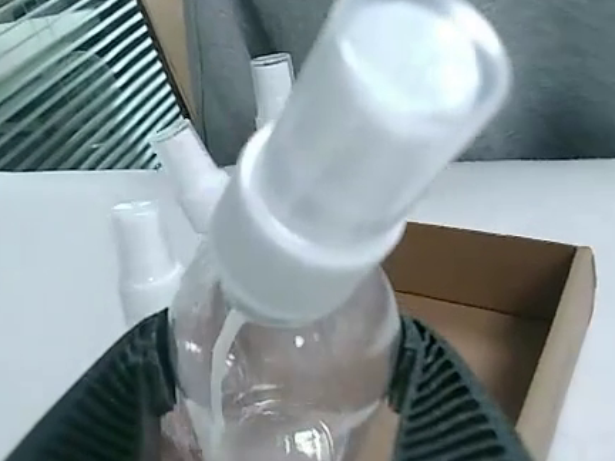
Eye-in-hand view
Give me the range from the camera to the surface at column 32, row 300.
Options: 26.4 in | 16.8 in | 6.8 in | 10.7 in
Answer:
16.8 in
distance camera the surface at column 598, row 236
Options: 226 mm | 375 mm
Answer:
375 mm
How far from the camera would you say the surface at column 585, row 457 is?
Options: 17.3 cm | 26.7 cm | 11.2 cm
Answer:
26.7 cm
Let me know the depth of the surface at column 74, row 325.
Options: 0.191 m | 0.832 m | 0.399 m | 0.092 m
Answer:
0.399 m
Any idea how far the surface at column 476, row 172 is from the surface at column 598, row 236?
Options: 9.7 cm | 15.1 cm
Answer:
9.7 cm
